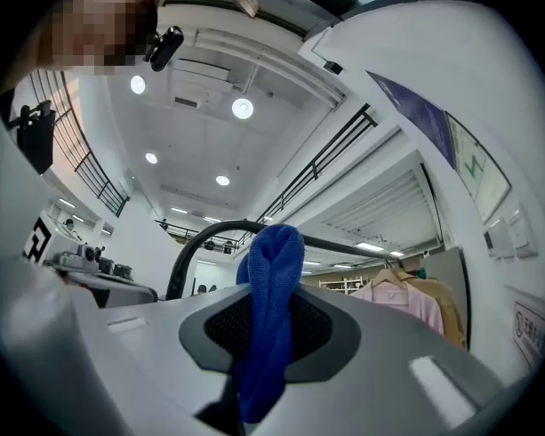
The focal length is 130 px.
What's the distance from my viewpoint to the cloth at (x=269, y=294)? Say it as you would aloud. eight centimetres
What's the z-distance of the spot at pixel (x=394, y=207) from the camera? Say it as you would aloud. one hundred eighty centimetres
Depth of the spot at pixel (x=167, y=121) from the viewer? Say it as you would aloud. two hundred eighty-three centimetres
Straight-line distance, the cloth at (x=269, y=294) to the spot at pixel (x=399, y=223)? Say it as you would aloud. three hundred forty-four centimetres
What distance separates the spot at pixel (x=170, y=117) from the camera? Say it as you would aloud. two hundred seventy-four centimetres
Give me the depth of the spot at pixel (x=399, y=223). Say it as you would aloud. two hundred twenty-one centimetres
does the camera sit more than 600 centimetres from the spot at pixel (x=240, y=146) no
